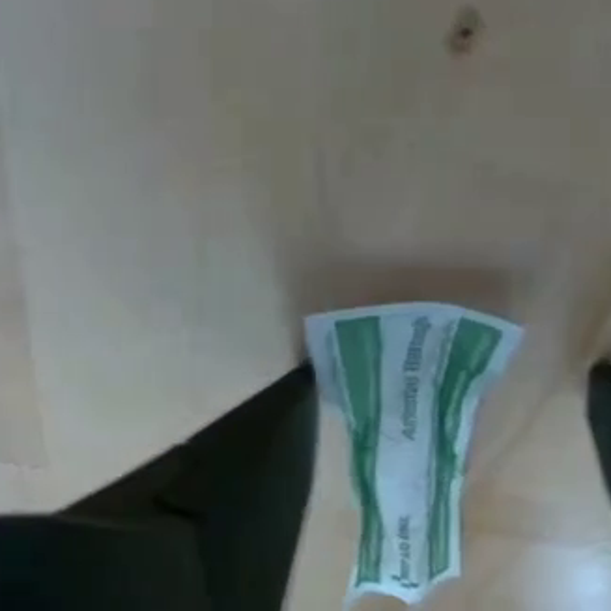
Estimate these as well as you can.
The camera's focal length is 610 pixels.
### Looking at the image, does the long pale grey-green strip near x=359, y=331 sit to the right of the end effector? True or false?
false

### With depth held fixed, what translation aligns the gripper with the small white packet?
left: 0.8 cm / up: 1.3 cm

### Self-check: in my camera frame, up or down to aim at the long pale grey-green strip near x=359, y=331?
up

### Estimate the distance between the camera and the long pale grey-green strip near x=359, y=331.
about 8.9 cm

